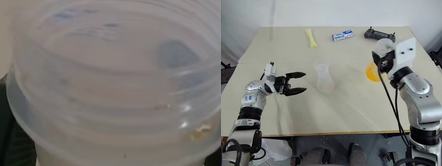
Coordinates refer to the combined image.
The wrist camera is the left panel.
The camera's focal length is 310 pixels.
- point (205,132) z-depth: 6.8 centimeters
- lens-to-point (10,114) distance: 6.6 centimeters
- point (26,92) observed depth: 6.8 centimeters
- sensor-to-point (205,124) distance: 6.8 centimeters
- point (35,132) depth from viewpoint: 6.7 centimeters
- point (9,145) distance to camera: 6.2 centimeters
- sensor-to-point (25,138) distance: 6.9 centimeters
